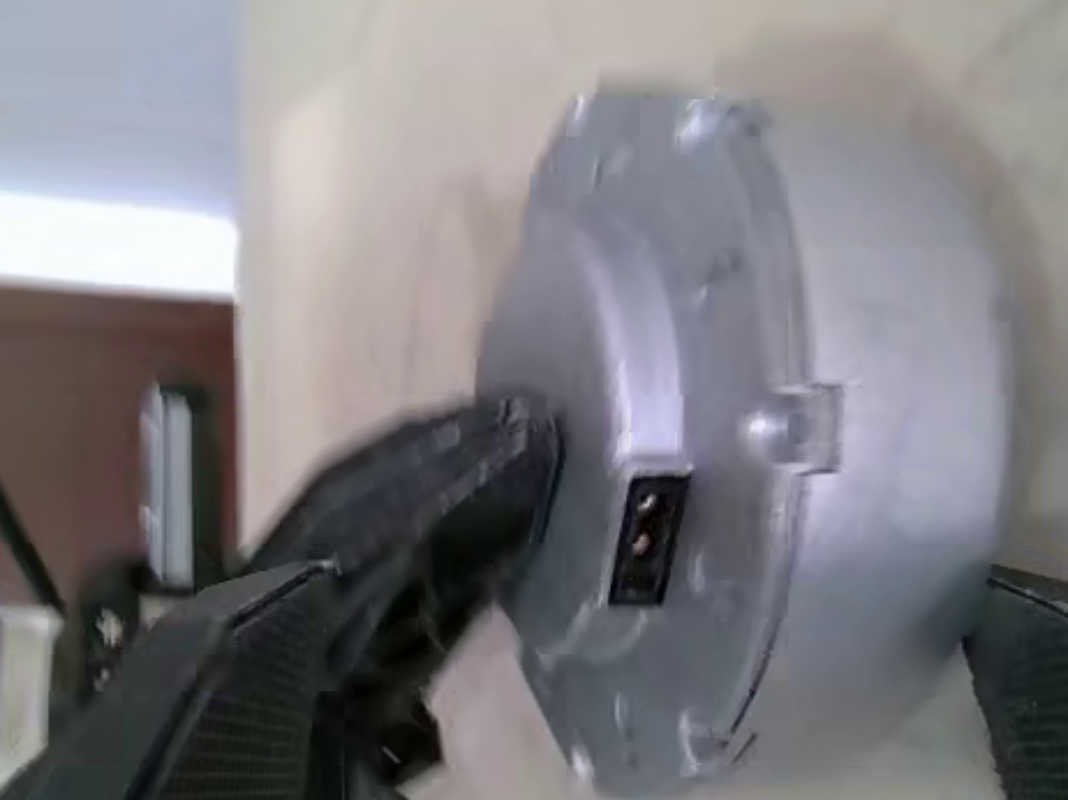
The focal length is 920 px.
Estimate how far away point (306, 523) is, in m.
0.129
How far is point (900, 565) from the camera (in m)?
0.089
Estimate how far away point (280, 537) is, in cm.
13.3
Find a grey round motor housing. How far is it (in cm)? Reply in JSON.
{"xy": [879, 343], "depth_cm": 8.1}
